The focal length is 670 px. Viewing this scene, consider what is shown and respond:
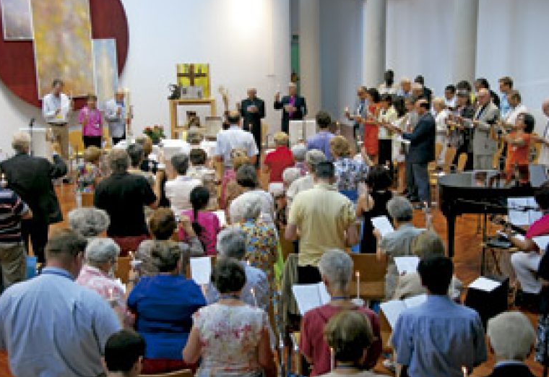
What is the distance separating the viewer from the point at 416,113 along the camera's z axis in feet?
30.7

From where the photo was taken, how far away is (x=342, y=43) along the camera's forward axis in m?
19.5

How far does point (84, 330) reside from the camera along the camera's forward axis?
3150mm

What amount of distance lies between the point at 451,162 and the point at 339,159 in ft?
12.1

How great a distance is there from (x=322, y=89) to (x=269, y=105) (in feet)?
16.3

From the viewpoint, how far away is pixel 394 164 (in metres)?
10.8

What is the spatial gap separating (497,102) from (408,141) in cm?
291

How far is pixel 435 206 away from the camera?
970 centimetres

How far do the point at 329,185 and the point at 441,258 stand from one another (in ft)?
5.69

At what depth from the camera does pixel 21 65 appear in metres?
12.5

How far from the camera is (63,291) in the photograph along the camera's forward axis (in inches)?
124

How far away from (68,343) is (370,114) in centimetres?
832

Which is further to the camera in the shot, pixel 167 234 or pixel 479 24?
pixel 479 24

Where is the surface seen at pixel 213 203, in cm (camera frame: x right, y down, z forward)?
(-55, 13, 607)

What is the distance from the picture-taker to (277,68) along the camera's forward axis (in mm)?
15716

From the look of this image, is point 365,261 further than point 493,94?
No

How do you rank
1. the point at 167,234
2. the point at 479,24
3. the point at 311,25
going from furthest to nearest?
the point at 311,25 > the point at 479,24 > the point at 167,234

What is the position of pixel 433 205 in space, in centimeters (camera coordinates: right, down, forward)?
(230, 24, 967)

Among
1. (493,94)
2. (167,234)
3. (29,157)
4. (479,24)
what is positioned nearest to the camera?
(167,234)

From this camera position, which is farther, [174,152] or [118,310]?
[174,152]

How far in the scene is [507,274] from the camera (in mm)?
6382

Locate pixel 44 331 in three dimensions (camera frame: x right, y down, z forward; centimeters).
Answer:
(-107, 67, 312)

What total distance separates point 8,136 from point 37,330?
10.3 meters
